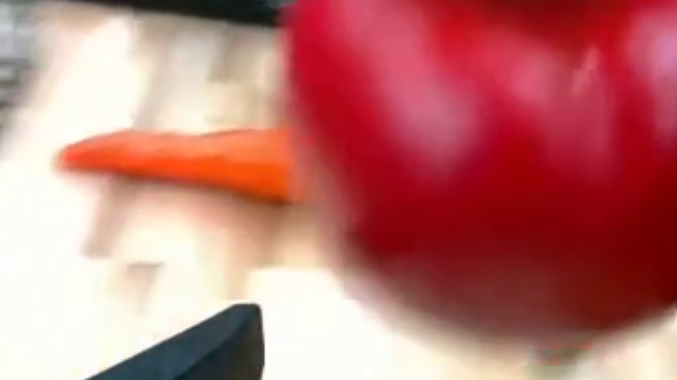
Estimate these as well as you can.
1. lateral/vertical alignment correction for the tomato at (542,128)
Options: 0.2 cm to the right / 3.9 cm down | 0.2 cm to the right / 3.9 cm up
0.2 cm to the right / 3.9 cm up
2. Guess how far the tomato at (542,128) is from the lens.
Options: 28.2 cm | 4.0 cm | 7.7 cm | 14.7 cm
7.7 cm
